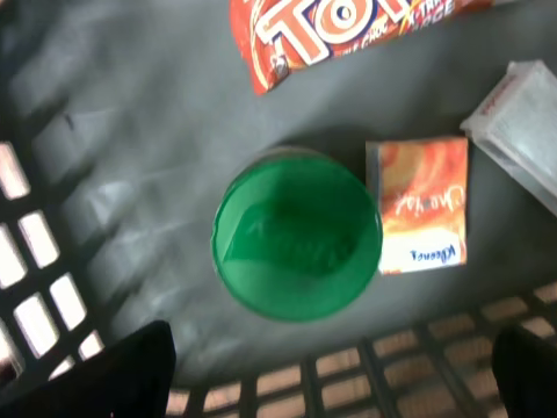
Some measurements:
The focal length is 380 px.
Operator: Would the claim 'the red wrapper sits to the left of the orange packet at (417, 168) from the camera's view' be a mistake?
Robot: no
Operator: Starting at the red wrapper in the picture, which horizontal direction leads toward the orange packet at (417, 168), right or left?
Robot: right
Operator: After mirroring the image left-to-right, which would appear higher, the orange packet at (417, 168) or the red wrapper?
Robot: the red wrapper
